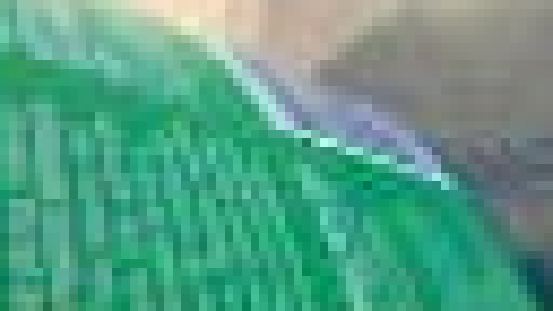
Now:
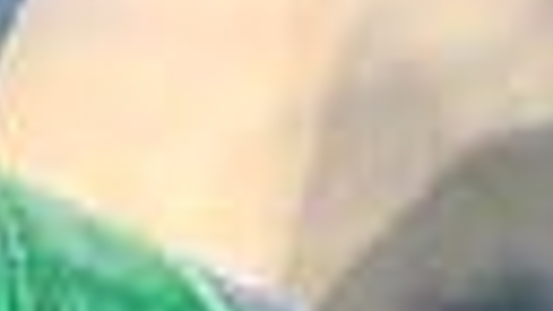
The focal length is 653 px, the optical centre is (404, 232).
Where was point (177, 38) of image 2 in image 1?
out of view
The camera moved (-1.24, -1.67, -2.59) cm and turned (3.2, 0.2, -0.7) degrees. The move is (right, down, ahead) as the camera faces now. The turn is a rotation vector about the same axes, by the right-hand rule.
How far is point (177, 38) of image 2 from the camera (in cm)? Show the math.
Same point in image 1: out of view, so can't triangulate
Depth ~ 29.3 cm
